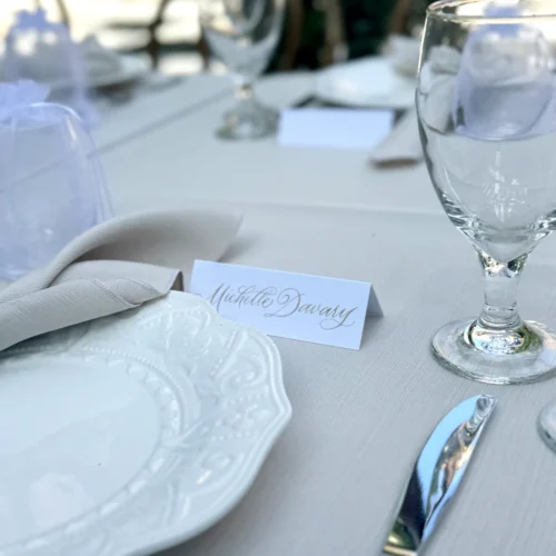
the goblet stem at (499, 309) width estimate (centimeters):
1.8
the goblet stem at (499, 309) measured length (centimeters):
4.8
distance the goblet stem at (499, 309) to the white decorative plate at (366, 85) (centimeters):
45.6
